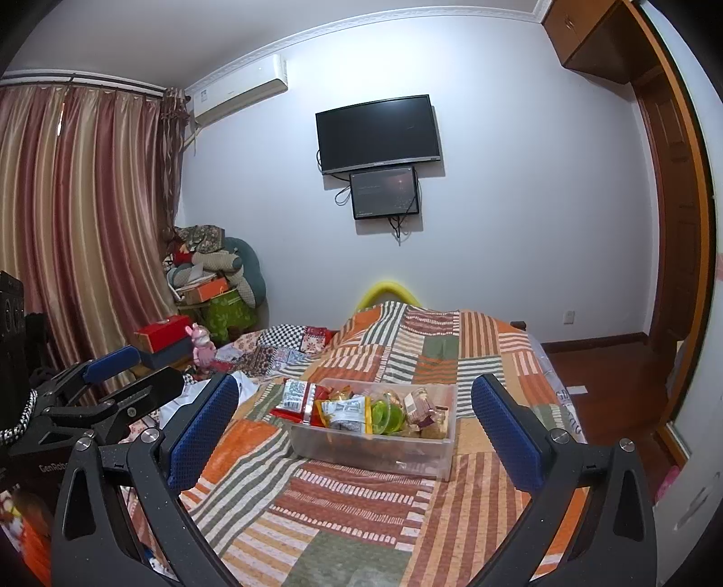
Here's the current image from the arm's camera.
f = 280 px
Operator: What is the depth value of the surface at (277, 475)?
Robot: 35 cm
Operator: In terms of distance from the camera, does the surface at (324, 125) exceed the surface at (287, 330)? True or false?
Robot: true
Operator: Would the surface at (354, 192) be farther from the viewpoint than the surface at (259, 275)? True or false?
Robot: false
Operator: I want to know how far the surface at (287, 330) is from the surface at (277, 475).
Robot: 96 cm
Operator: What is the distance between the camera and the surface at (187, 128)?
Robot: 181 cm
